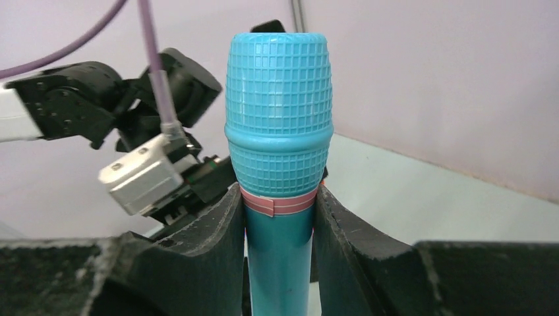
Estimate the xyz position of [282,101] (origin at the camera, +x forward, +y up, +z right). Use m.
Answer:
(0.096, 0.020, 0.000)

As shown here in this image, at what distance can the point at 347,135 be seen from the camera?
957mm

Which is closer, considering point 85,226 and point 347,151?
point 85,226

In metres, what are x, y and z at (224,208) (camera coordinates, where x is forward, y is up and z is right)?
(0.107, -0.019, -0.022)

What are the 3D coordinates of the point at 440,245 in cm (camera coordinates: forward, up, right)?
(3.6, -1.1, 2.0)

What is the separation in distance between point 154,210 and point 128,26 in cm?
56.3

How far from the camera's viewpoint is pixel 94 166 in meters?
0.67

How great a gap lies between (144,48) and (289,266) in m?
0.68

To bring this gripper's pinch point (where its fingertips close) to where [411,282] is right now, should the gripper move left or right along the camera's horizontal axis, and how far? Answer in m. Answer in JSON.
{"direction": "right", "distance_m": 0.020}

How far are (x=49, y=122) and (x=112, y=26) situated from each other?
0.45m

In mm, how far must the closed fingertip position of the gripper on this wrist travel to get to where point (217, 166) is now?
111

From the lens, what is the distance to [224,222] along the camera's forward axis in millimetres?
92

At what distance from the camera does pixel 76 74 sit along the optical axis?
25.6 centimetres

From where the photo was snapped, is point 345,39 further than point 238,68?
Yes

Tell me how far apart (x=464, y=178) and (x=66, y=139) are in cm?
90.1

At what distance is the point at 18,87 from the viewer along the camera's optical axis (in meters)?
0.24

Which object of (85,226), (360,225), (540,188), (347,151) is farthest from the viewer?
(347,151)

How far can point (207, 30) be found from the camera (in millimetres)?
721

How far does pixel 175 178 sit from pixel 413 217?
1.747 feet

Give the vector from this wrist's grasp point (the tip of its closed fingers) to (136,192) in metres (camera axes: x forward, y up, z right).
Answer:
(0.039, -0.005, -0.096)

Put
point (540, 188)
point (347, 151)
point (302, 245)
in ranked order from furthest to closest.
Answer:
point (347, 151) > point (540, 188) > point (302, 245)

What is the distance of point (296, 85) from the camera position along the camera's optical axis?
3.78 inches

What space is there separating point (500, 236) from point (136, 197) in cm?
60.5

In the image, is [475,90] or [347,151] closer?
[475,90]

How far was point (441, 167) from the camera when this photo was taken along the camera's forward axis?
0.70 m

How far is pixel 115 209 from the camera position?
72.4cm

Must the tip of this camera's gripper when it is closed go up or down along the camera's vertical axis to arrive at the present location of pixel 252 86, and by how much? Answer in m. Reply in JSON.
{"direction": "up", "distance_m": 0.042}
